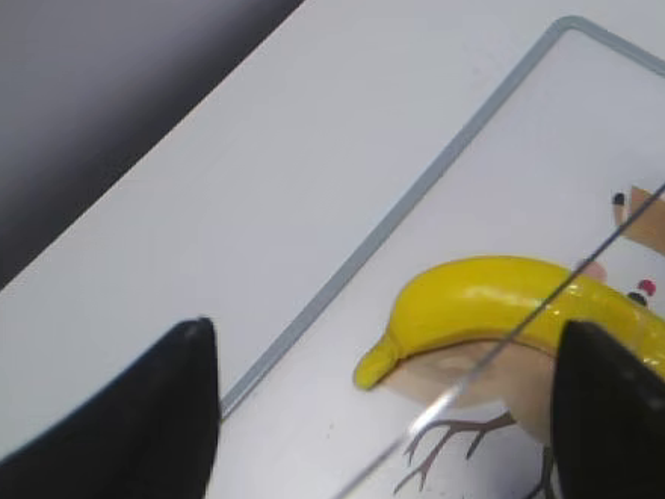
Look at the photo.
- From the wrist camera, does the banana show up left or right of the gripper?
A: left
B: right
- B
- Estimate how much forward motion is left before the fingertips come level with the banana.
A: 8.2 cm
B: 17.2 cm
- B
